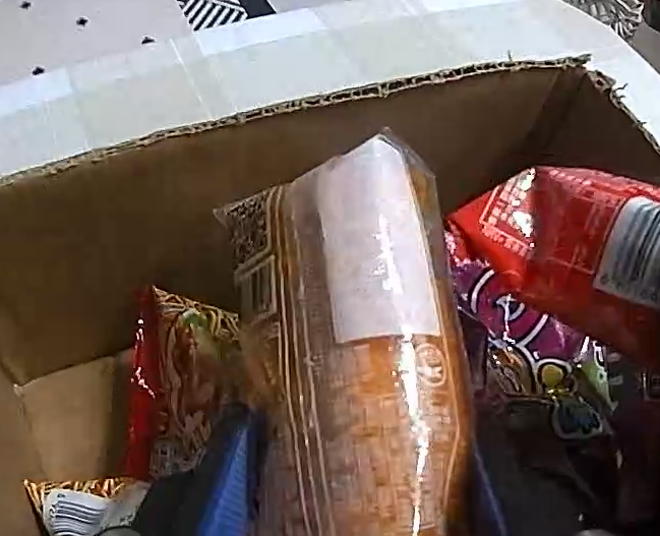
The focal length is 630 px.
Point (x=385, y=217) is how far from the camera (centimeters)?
Maybe 11.8 cm.
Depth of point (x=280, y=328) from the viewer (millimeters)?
Estimated at 118 mm.
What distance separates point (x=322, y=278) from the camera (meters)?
Approximately 0.116 m.
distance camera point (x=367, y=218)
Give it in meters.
Close to 0.118 m.
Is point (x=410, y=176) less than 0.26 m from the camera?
yes
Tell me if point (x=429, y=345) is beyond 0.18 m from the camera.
no
